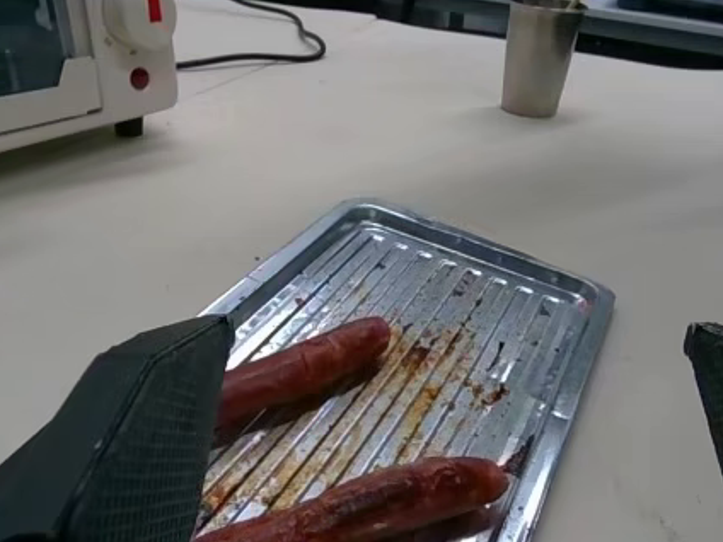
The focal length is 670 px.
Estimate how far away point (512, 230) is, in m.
0.35
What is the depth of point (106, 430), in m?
0.06
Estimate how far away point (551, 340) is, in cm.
27.3
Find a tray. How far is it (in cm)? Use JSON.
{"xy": [485, 374], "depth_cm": 25.3}
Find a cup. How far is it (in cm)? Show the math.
Location: (541, 38)
Edge pixels: (506, 48), (568, 64)
Apparent size = sqrt((568 - 506)^2 + (64 - 48)^2) = 64 px
Real size: about 5.0 cm
Distance from the camera = focal length * real size / apparent size = 670 * 5.0 / 64 = 52.3 cm
